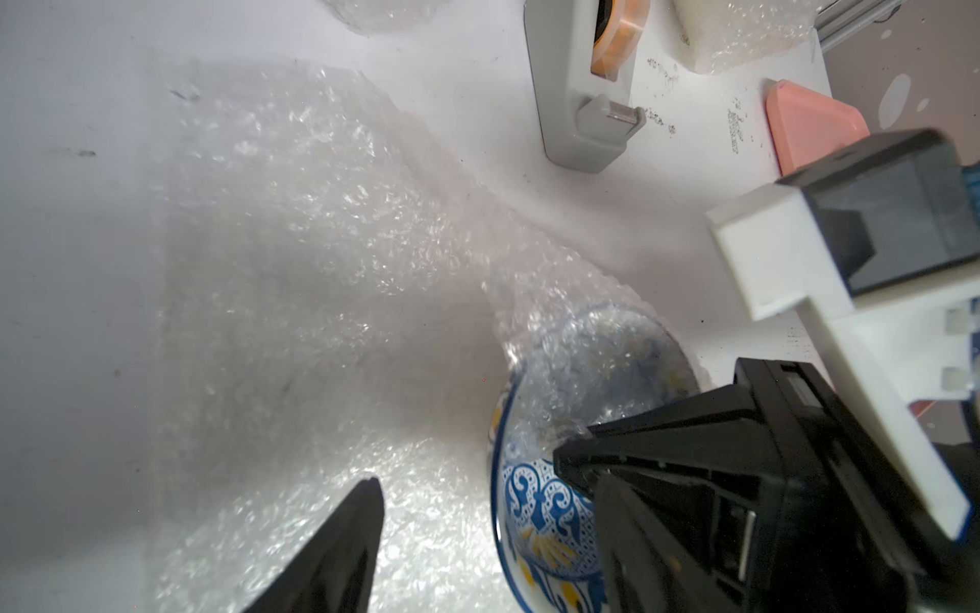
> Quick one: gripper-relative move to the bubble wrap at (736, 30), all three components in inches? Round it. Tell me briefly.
7 in right, 6 in up and 10 in forward, gripper frame.
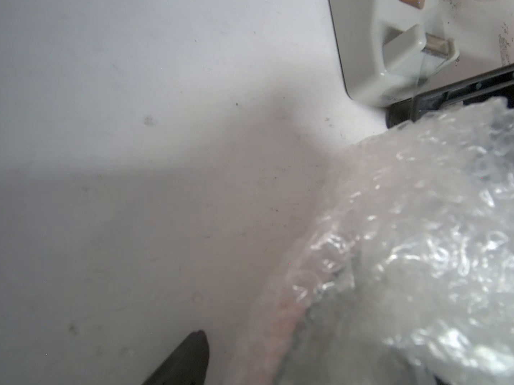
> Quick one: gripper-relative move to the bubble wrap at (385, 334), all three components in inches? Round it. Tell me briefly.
1 in right, 1 in up and 1 in back, gripper frame.
